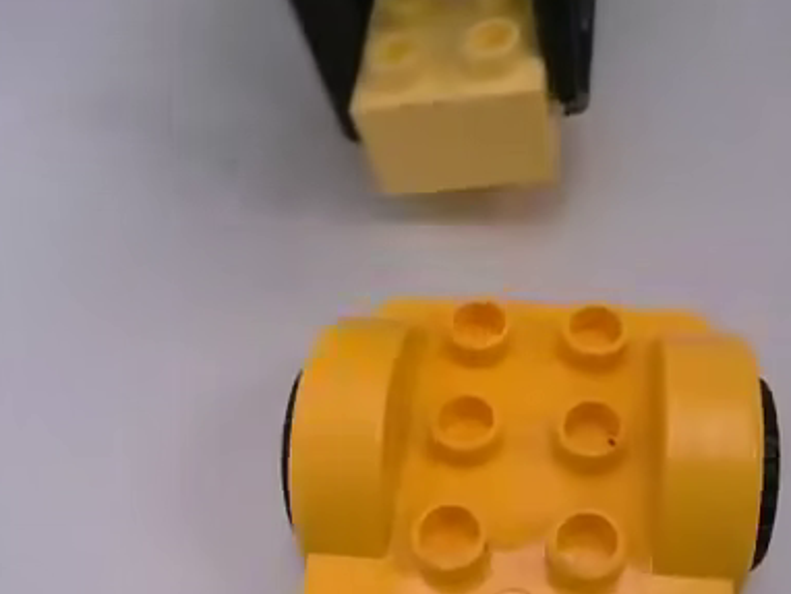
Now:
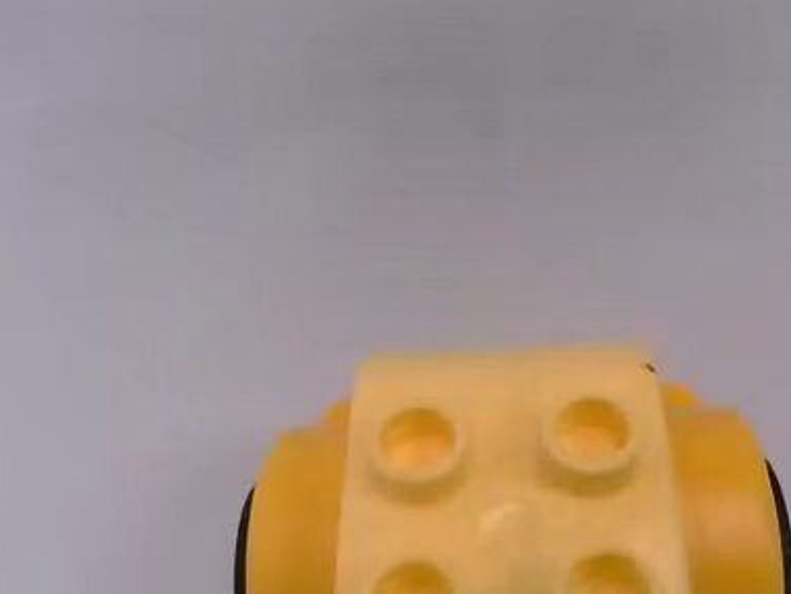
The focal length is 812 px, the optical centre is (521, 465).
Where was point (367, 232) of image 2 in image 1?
[283, 195]
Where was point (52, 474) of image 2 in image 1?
out of view
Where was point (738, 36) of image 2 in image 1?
[657, 14]
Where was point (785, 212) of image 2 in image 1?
[677, 177]
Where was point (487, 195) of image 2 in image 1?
hidden
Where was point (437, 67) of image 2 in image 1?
hidden
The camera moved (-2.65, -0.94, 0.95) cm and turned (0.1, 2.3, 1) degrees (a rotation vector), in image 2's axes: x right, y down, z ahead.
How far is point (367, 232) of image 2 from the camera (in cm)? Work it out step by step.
Match in image 1: (283, 195)
Lens distortion: small
With the camera's turn undone = (283, 195) rotated by (-0.1, -2.3, -1) degrees = (243, 198)
Disparity in x = 243 - 367 = -124 px
Pixels from centre = 243 - 521 = -278 px
Depth = (focal length * move right - pixels from centre * move ahead) / disparity = (812 * (-2.65) - (-278) * 0.95) / (-124) = (-2151.8 - (-264.1)) / (-124) = -1887.7 / (-124) = 15.2 cm
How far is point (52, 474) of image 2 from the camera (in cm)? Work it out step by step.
Match in image 1: out of view, so can't triangulate
Estimated depth: about 12.2 cm
